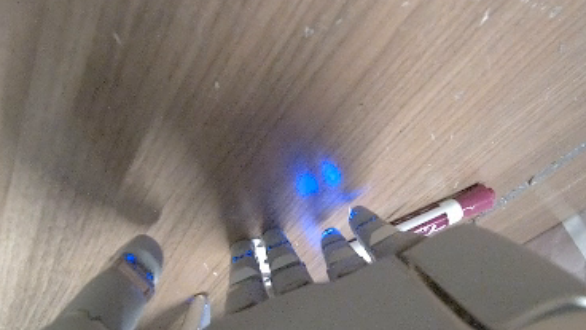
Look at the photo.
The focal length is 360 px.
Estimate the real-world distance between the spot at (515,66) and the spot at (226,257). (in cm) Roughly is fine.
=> Around 18 cm
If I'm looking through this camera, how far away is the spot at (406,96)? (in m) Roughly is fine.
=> Around 0.16 m
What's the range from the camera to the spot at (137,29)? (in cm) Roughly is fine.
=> Around 10 cm
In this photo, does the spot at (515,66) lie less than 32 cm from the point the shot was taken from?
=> Yes
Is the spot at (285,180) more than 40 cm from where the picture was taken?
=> No
